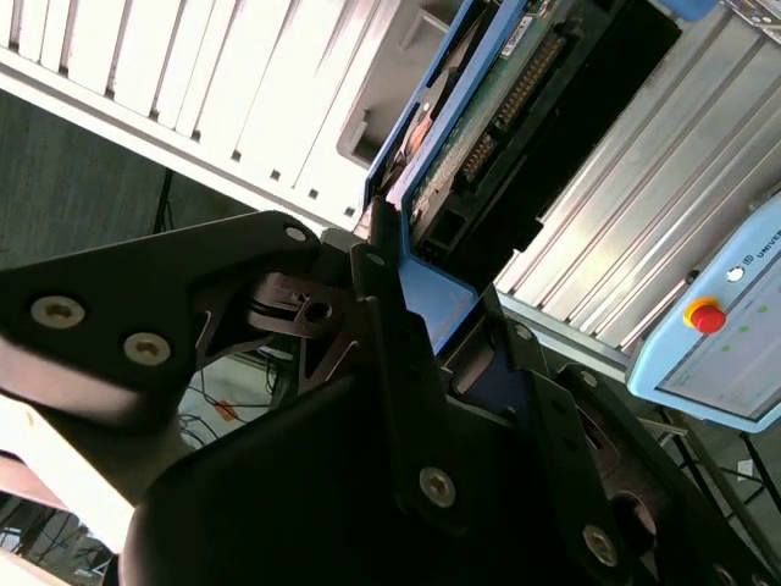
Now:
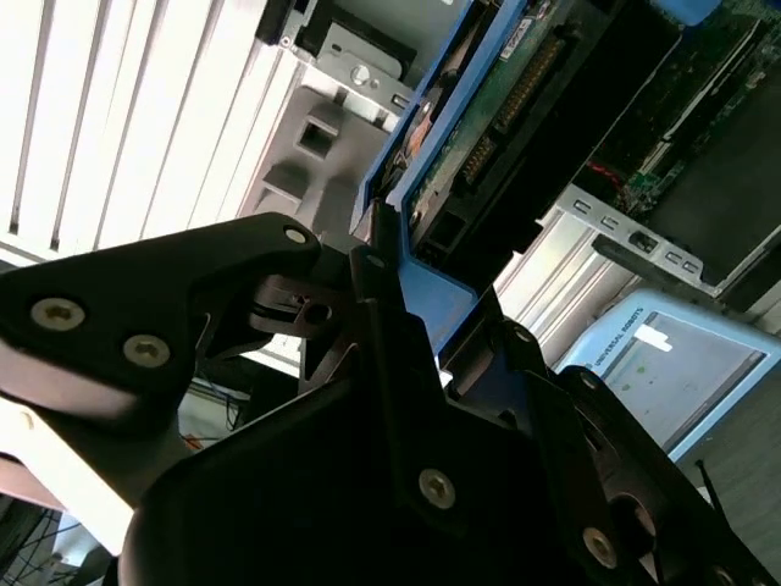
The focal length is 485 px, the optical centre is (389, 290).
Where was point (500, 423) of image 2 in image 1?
on the gripper
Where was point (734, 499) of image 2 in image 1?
out of view
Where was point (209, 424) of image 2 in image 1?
[245, 389]
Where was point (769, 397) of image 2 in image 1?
out of view
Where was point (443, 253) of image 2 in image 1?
moved
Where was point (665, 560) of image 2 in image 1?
on the gripper
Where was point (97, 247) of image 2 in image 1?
[201, 116]
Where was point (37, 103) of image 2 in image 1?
out of view
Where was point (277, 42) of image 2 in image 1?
out of view
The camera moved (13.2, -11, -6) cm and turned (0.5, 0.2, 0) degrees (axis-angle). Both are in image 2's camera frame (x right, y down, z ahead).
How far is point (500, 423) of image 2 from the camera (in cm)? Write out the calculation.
In image 1: it moves with the camera, so can't triangulate
Depth by eye ≈ 9.3 cm
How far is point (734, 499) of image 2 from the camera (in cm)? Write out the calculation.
In image 1: out of view, so can't triangulate
Depth by eye ≈ 184.6 cm
